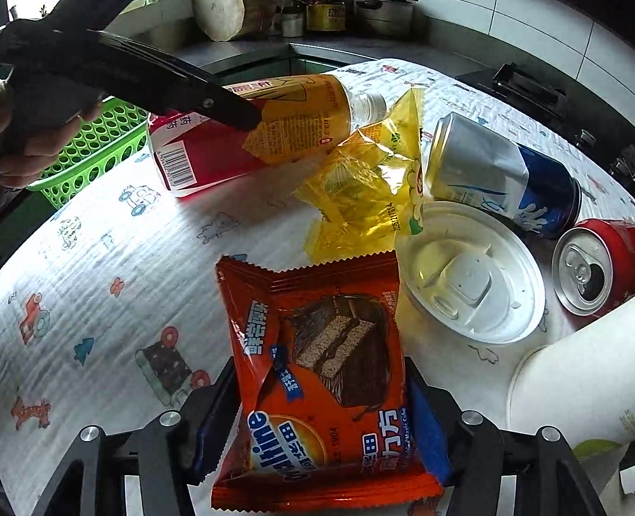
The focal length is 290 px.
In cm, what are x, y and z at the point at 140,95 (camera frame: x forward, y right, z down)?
(9.4, -7.5, -7.2)

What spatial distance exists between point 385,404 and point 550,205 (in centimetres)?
15.9

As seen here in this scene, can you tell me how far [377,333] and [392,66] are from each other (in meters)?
0.520

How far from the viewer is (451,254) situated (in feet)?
0.539

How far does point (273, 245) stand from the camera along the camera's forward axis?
16.9 cm

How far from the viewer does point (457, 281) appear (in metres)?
0.151

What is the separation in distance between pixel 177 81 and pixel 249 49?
701 millimetres

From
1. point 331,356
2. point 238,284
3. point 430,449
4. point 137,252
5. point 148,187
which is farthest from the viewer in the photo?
point 148,187

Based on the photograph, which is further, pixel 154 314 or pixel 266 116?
pixel 266 116

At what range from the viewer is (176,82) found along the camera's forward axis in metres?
0.100

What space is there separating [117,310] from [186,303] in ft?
0.157

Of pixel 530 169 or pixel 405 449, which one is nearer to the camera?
pixel 405 449

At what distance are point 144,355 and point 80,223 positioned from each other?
15.3 cm

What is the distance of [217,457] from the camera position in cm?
6.9

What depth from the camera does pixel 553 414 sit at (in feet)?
0.257

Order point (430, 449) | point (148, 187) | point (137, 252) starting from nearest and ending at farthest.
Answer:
1. point (430, 449)
2. point (137, 252)
3. point (148, 187)

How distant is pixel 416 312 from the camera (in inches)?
5.64

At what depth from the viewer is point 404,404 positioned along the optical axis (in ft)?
0.286

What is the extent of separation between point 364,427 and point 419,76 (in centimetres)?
52.9

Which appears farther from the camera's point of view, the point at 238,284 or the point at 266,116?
the point at 266,116

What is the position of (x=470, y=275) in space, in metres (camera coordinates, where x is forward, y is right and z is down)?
(0.154, 0.089, 0.009)

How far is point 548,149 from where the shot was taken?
0.975 ft

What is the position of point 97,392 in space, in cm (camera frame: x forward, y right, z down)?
(11.0, -11.8, 6.8)
